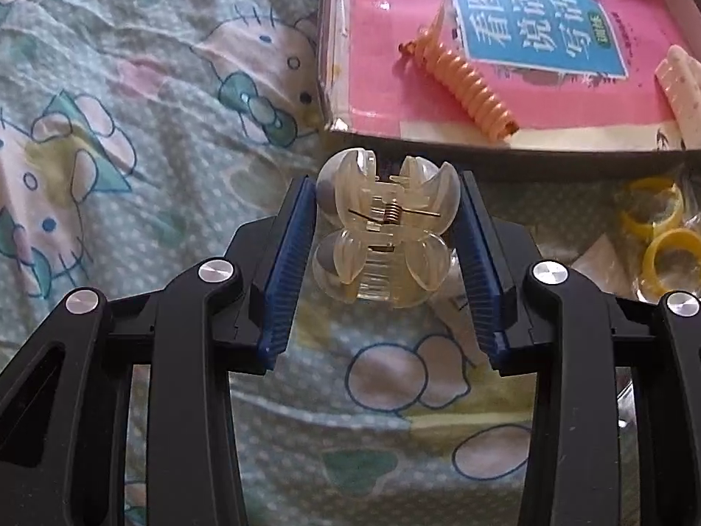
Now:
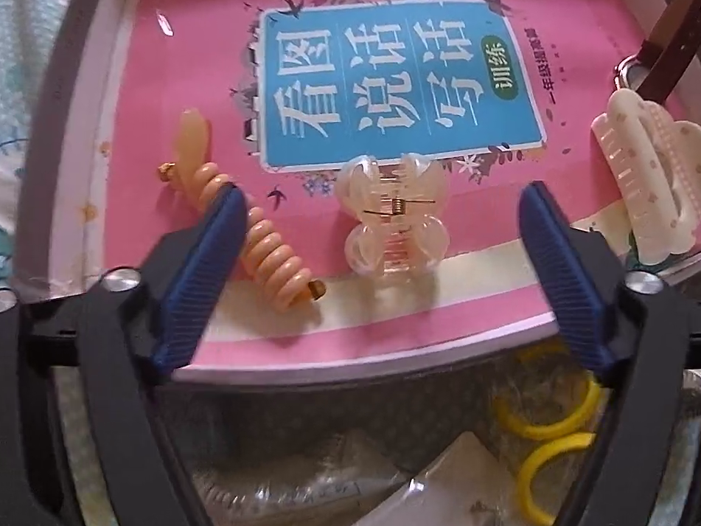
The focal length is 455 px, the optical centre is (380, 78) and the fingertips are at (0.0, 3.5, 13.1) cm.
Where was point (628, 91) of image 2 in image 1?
[679, 48]
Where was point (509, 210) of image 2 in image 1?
[611, 109]
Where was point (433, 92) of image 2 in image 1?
[563, 35]
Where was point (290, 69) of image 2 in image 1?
[475, 6]
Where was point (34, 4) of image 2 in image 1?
out of view
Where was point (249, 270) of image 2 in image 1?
[473, 112]
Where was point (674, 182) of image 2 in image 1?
out of view
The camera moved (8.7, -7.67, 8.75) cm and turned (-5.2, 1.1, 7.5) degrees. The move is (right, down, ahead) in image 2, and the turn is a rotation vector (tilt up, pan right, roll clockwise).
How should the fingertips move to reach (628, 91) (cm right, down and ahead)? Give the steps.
Match in image 1: (679, 48)
Lens distortion: too large to triangulate
Estimated depth ≈ 17.8 cm
Right of the camera ≈ 10.8 cm
Down from the camera ≈ 0.6 cm
From the fingertips = (right, down, depth) − fingertips = (10.8, 0.6, 17.8) − (0.0, 3.5, 13.1) = (10.8, -2.9, 4.7) cm
If I closed now, would that point be between the fingertips? no
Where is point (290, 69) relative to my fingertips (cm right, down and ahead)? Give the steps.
Match in image 1: (475, 6)
Lens distortion: small
Without the rotation = (475, 6) rotated by (5.2, -1.1, -7.5) degrees = (455, -48)
Parallax in x = 455 − 290 = 165 px
Pixels from centre = 455 − 380 = 75 px
Depth = (focal length × move right − pixels from centre × move ahead) ÷ parallax = (455 × 8.7 − 75 × 8.75) ÷ 165 = (3958.5 − 656.25) ÷ 165 = 3302.25 ÷ 165 = 20.0 cm
Right of the camera = (x − centre x) × depth ÷ focal length = (290 − 380) × 20.0 ÷ 455 = -4.0 cm
Down from the camera = (y − centre y) × depth ÷ focal length = (69 − 78) × 20.0 ÷ 455 = -0.4 cm
From the fingertips = (right, down, depth) − fingertips = (-4.0, -0.4, 20.0) − (0.0, 3.5, 13.1) = (-4.0, -3.9, 6.9) cm
If I closed now, would that point be between the fingertips? no
